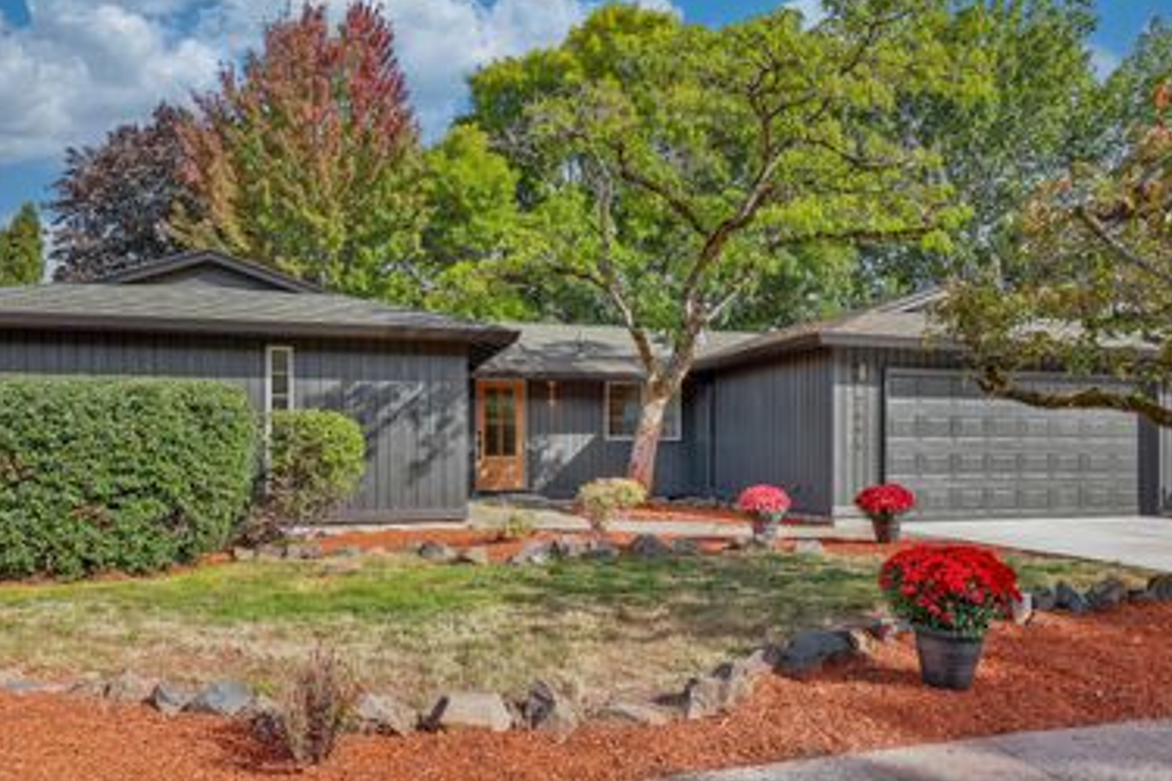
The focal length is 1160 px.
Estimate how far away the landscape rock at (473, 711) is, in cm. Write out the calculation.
Endpoints: (425, 715), (512, 717)
True span ≈ 37.8 cm
Apparent span = √((512 - 425)² + (717 - 715)²) = 87 px
Distance = focal length × true span / apparent span = 1160 × 37.8 / 87 = 504.0 cm
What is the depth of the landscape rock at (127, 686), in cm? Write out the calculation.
Endpoints: (106, 682), (154, 691)
True span ≈ 23.6 cm
Apparent span = √((154 - 106)² + (691 - 682)²) = 49 px
Distance = focal length × true span / apparent span = 1160 × 23.6 / 49 = 558.7 cm
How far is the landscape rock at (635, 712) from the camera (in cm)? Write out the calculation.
Endpoints: (596, 711), (674, 715)
True span ≈ 35.2 cm
Apparent span = √((674 - 596)² + (715 - 711)²) = 78 px
Distance = focal length × true span / apparent span = 1160 × 35.2 / 78 = 523.5 cm
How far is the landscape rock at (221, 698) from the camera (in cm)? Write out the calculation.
Endpoints: (190, 701), (253, 700)
True span ≈ 29.6 cm
Apparent span = √((253 - 190)² + (701 - 700)²) = 63 px
Distance = focal length × true span / apparent span = 1160 × 29.6 / 63 = 545.0 cm
